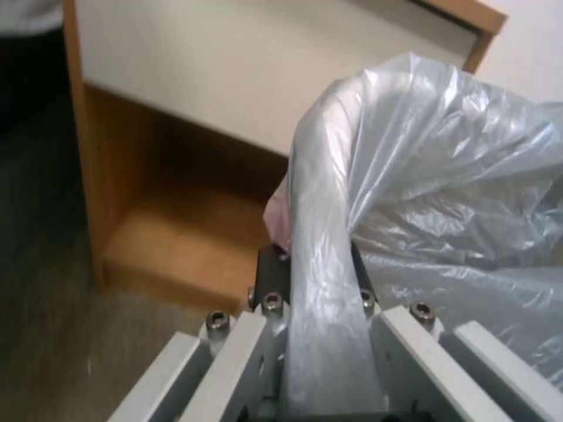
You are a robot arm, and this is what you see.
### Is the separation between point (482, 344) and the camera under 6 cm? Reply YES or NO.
NO.

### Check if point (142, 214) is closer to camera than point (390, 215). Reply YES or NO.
NO.

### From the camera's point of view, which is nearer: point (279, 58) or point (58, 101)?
Point (279, 58) is in front.

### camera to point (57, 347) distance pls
Maybe 40.9 cm.

